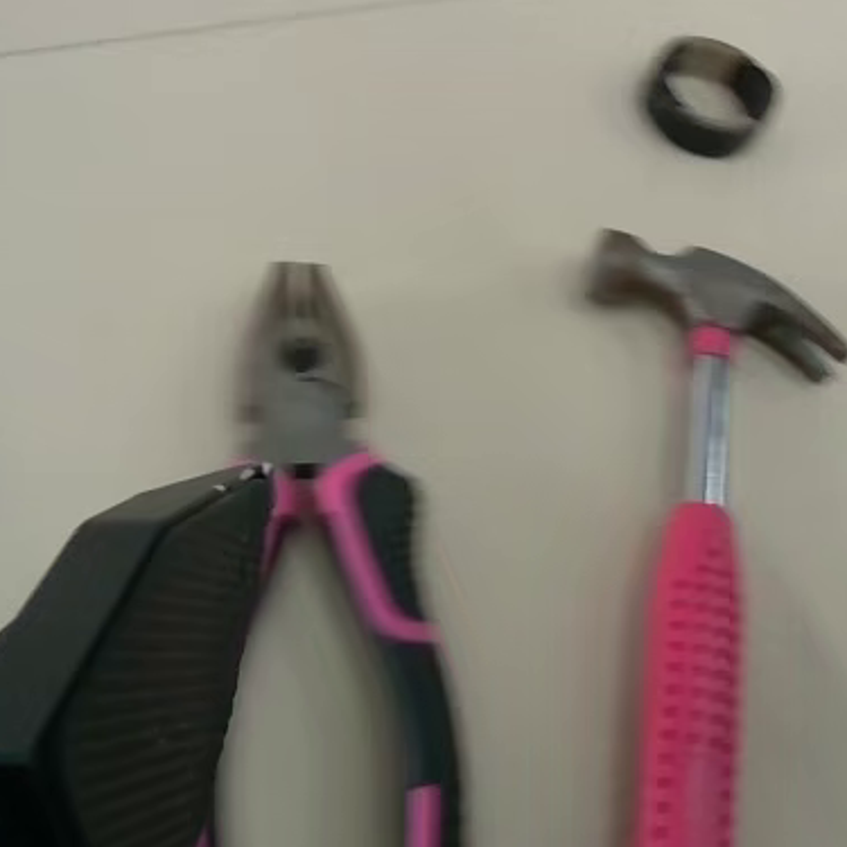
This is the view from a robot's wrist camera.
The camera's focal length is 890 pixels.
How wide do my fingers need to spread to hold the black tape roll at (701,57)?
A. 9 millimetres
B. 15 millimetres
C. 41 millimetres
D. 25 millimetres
C
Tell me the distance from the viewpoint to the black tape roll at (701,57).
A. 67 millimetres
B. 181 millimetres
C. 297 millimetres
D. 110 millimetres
C
